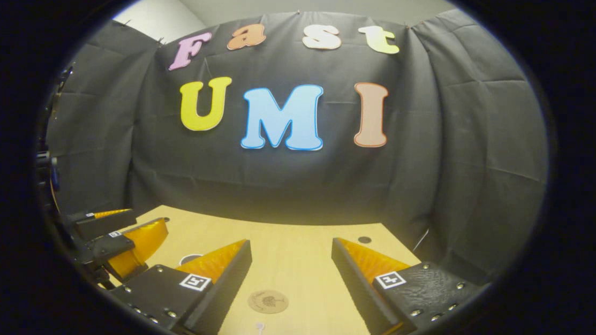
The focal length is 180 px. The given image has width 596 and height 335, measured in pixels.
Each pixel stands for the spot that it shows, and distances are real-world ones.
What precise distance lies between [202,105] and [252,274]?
869 mm

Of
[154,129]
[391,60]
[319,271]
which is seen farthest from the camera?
[154,129]

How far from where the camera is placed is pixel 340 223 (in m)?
0.73

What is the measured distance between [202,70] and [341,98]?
2.514 feet

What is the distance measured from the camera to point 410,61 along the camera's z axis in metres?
0.56

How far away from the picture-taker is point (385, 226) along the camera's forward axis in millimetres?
701

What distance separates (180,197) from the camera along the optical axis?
812mm

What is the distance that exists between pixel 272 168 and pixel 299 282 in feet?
1.68

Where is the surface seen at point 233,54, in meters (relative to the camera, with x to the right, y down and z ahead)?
(-0.336, -0.672, 0.672)

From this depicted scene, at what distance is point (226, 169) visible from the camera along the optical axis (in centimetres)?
76.7

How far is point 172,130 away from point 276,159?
65.0 cm

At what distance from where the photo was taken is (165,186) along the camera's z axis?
807 mm

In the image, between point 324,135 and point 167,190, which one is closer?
point 324,135

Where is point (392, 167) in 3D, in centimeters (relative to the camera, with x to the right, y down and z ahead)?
(40.6, 0.2, 66.0)

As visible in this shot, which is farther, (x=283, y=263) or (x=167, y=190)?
(x=167, y=190)

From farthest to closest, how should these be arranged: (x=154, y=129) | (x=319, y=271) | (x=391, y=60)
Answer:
(x=154, y=129) → (x=391, y=60) → (x=319, y=271)

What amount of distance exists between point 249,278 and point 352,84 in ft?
2.80

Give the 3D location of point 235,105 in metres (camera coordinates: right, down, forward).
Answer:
(-0.289, -0.328, 0.722)

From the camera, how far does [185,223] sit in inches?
23.49

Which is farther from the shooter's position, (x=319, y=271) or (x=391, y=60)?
(x=391, y=60)

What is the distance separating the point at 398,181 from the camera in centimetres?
65.5

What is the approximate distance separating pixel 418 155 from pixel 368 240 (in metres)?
0.45

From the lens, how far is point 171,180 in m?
0.80
